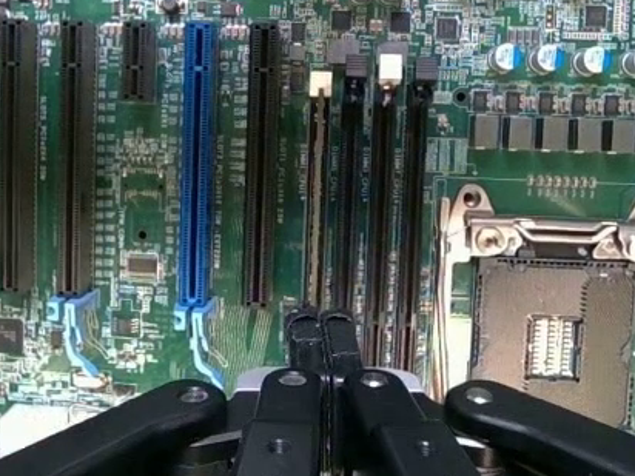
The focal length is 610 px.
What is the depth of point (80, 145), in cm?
19.8
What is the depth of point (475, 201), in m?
0.195
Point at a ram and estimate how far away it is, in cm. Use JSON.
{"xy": [318, 199], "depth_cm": 19.6}
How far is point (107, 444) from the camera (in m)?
0.087
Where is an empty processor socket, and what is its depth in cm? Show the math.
Pixel: (549, 322)
Endpoints: (473, 332), (629, 346)
Size in the image = sqrt((629 - 473)^2 + (346 - 332)^2) = 157 px
Real size ≈ 4.9 cm
Depth = focal length * real size / size in the image = 610 * 4.9 / 157 = 19.0 cm
